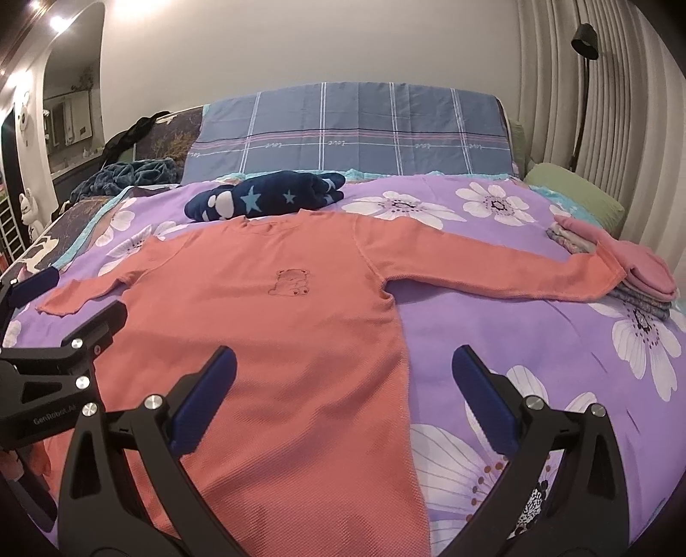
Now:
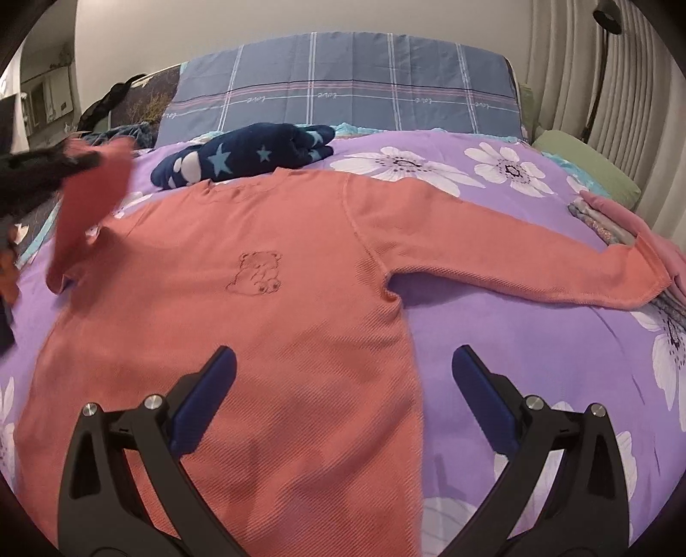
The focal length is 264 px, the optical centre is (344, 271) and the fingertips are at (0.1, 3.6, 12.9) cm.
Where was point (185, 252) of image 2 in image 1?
[231, 269]
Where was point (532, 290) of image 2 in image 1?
[491, 289]
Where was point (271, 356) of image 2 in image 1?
[302, 333]
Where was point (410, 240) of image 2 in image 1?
[401, 259]
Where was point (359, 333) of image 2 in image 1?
[363, 320]
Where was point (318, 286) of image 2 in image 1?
[336, 290]
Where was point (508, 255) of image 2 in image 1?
[474, 267]
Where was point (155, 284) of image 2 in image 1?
[209, 290]
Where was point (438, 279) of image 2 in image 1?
[420, 284]
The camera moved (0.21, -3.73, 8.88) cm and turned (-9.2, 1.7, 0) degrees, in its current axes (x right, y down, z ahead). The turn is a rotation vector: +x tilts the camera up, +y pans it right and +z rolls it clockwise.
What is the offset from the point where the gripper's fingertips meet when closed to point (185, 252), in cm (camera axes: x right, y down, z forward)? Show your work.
In image 1: (231, 269)
Lens distortion: too large to triangulate
Depth ≈ 23.0 cm
Right of the camera ≈ -16.0 cm
Down from the camera ≈ -1.8 cm
From the fingertips = (right, down, depth) - fingertips = (-16.0, -1.8, 23.0) - (0.1, 3.6, 12.9) = (-16.1, -5.4, 10.1) cm
Would closing now pinch that exact spot? no
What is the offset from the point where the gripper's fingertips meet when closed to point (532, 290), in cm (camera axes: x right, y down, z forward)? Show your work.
In image 1: (491, 289)
Lens distortion: too large to triangulate
Depth ≈ 17.7 cm
Right of the camera ≈ 15.6 cm
Down from the camera ≈ 1.6 cm
From the fingertips = (right, down, depth) - fingertips = (15.6, 1.6, 17.7) - (0.1, 3.6, 12.9) = (15.5, -2.0, 4.8) cm
Would closing now pinch that exact spot? no
